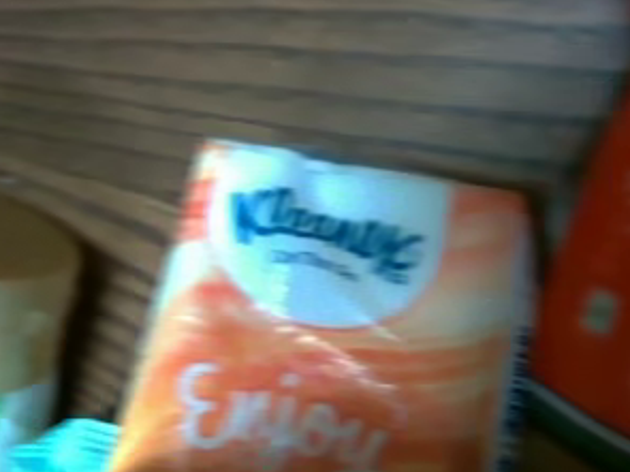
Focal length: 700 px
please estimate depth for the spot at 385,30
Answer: 131 millimetres.
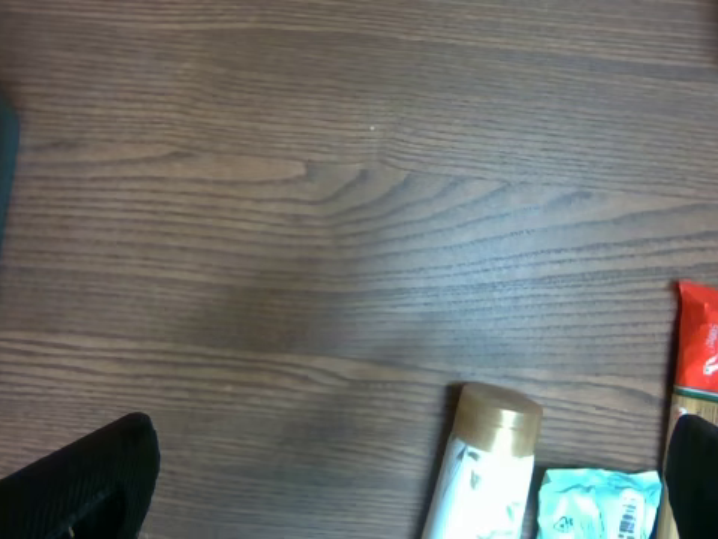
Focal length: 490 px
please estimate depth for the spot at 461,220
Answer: 309 millimetres.
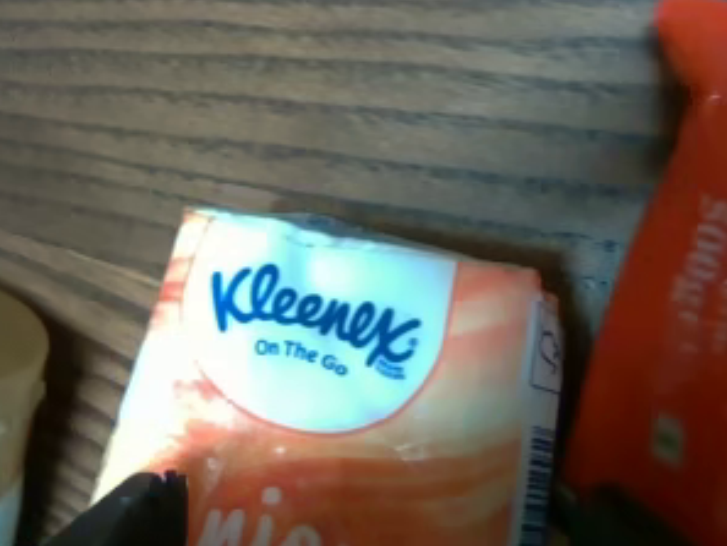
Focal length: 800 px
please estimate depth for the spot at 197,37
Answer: 142 millimetres.
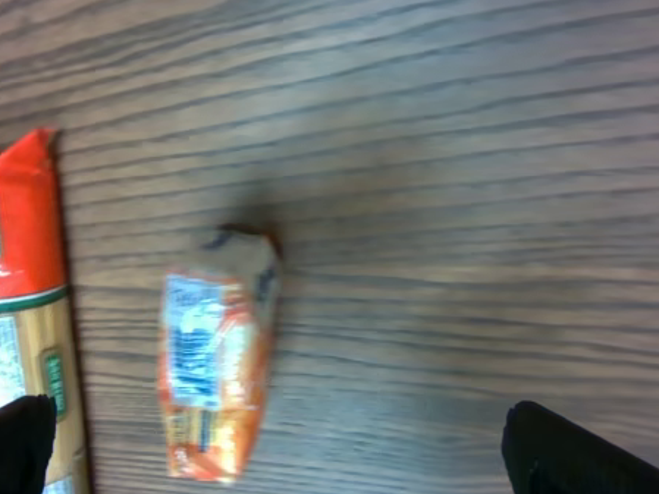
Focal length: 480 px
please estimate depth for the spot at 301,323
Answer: 193 millimetres.
